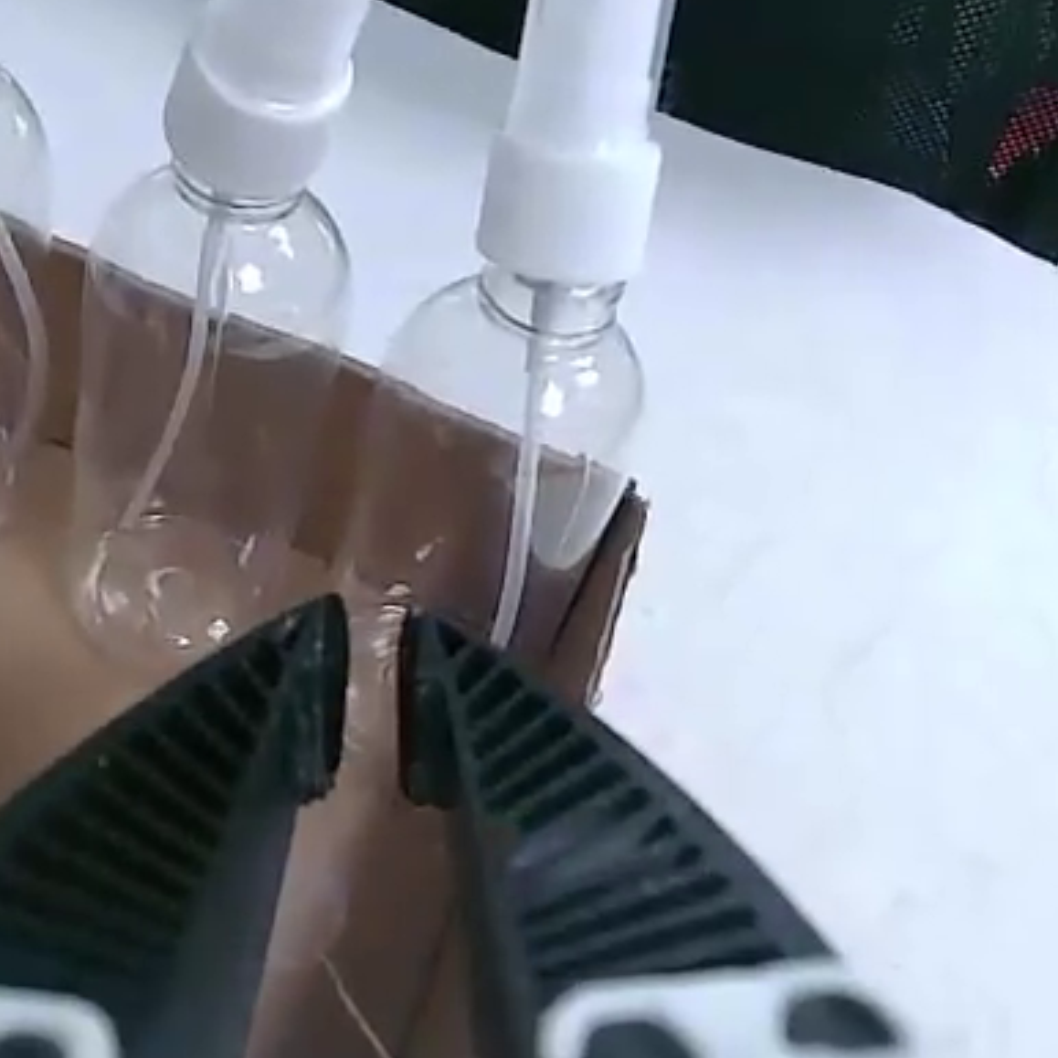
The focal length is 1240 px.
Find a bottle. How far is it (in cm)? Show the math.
Position in the image: (220, 269)
Edge pixels: (99, 233), (346, 266)
Apparent size = √((346 - 99)² + (266 - 233)²) = 249 px
Actual size ≈ 3.8 cm
Distance = focal length · actual size / apparent size = 1240 · 3.8 / 249 = 18.9 cm
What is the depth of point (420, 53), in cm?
44.1
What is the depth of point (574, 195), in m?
0.160
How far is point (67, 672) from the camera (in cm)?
23.6
